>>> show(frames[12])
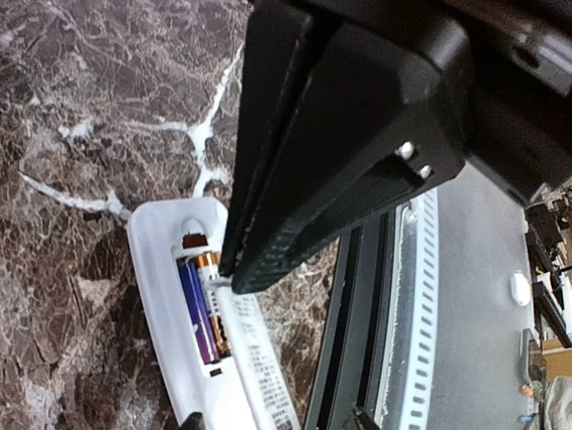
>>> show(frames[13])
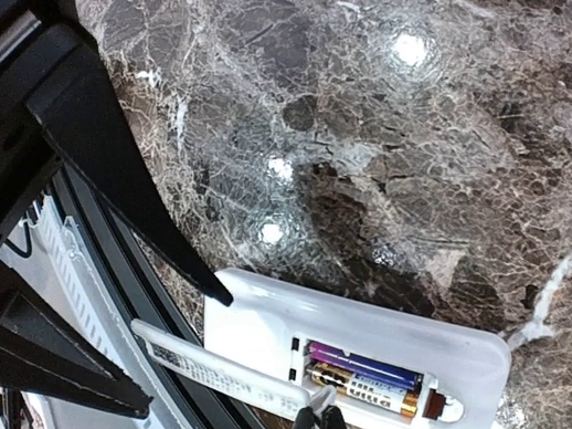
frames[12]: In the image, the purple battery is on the left.
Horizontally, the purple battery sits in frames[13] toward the right.
